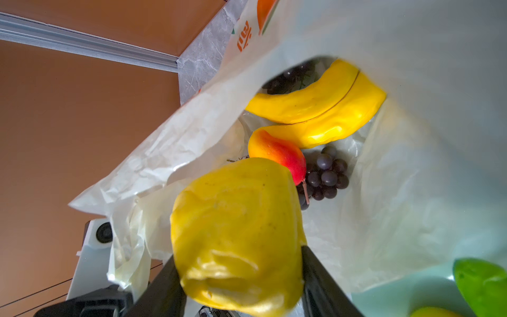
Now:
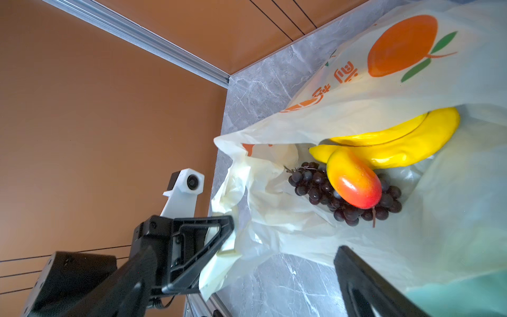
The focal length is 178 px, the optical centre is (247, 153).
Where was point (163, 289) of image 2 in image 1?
out of view
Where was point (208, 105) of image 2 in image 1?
[162, 96]
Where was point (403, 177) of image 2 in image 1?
[348, 148]
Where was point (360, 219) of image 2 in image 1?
[311, 199]
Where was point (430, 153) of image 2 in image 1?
[365, 119]
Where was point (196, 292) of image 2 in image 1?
out of view
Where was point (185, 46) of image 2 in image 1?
[112, 36]
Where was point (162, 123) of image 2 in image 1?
[113, 130]
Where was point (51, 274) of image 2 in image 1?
moved
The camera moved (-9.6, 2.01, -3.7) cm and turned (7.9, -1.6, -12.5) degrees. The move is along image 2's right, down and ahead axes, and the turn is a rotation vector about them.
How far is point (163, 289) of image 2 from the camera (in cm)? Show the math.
In image 1: out of view, so can't triangulate
Depth by eye: about 16.9 cm
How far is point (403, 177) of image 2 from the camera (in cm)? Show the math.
In image 1: (348, 148)
Lens distortion: small
Corrected for the turn = (348, 148) rotated by (-7.9, 1.6, 12.5) degrees = (352, 196)
Shift in x = 352 - 403 = -51 px
Pixels from centre = 352 - 247 = 105 px
Depth = (focal length * move right - pixels from centre * move ahead) / shift = (178 * (-9.6) - 105 * (-3.7)) / (-51) = (-1708.8 - (-388.5)) / (-51) = -1320.3 / (-51) = 25.9 cm
